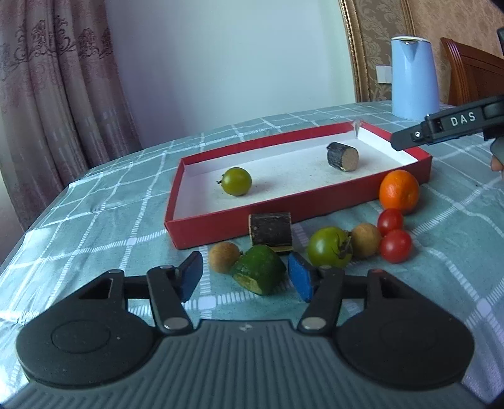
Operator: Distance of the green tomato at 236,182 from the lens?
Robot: About 27.5 cm.
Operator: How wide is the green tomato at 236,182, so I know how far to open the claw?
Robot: About 3.6 cm.
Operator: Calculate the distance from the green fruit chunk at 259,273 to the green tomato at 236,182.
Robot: About 15.1 cm.
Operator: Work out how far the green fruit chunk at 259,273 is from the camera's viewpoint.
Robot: About 14.1 cm.
